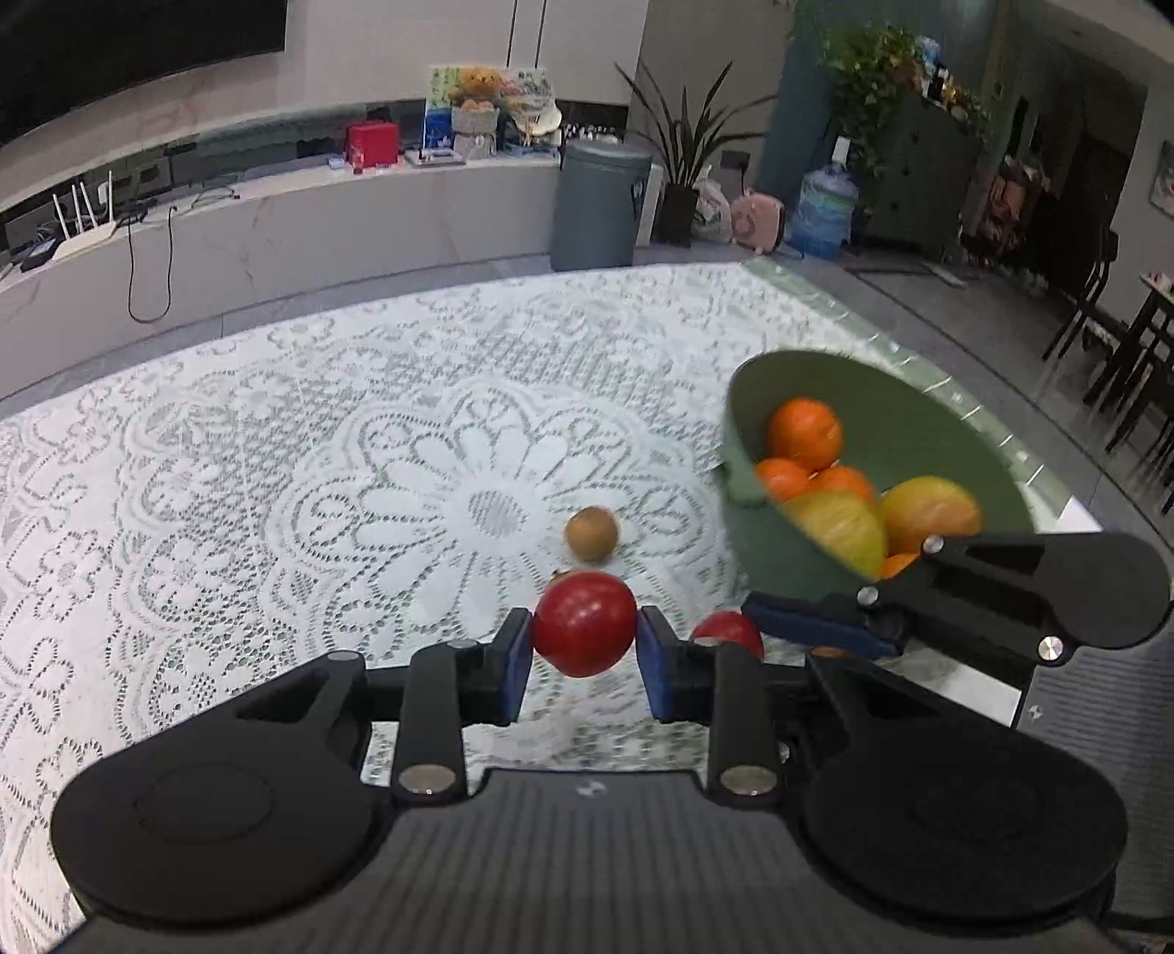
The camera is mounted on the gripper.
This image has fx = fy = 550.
With depth measured from the camera, does `depth(the red tomato located at (585,617)) > depth(the yellow fruit located at (833,518))` hold? No.
If someone looks at a mirrored copy of this photo, which side, left or right, should they search for the green bowl located at (899,435)? Left.
An arm moving in from the image's left side grabs the first object it reaches horizontally. Which is it, the yellow fruit located at (833,518) or the red tomato located at (585,617)? The red tomato.
